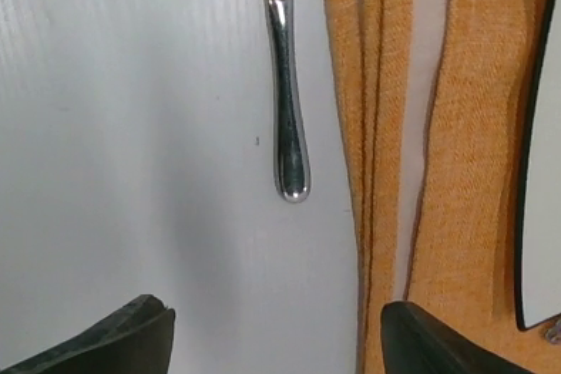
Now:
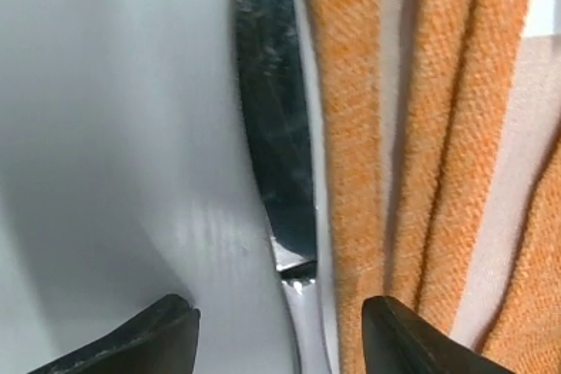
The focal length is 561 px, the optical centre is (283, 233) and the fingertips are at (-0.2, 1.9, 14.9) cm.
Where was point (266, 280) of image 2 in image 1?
[259, 1]
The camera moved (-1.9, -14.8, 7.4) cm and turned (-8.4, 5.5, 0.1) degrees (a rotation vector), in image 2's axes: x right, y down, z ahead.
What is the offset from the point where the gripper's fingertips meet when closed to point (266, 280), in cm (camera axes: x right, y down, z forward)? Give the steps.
Match in image 1: (259, 1)
Lens distortion: small
Without the rotation = (259, 1) rotated by (8.4, -5.5, -0.1) degrees = (200, -105)
Disparity in y = -105 - 280 = -385 px
Pixels from centre = -105 - 233 = -338 px
Depth = (focal length · move down - pixels from centre · move ahead) / disparity = (561 · (-14.8) - (-338) · 7.4) / (-385) = (-8302.8 - (-2501.2)) / (-385) = -5801.6 / (-385) = 15.1 cm
Right of the camera = (x - centre x) · depth / focal length = (266 - 283) · 15.1 / 561 = -0.5 cm
Down from the camera = (y - centre y) · depth / focal length = (280 - 233) · 15.1 / 561 = 1.3 cm
From the fingertips = (right, down, depth) - fingertips = (-0.5, 1.3, 15.1) - (-0.2, 1.9, 14.9) = (-0.3, -0.6, 0.2) cm
Between the fingers? maybe
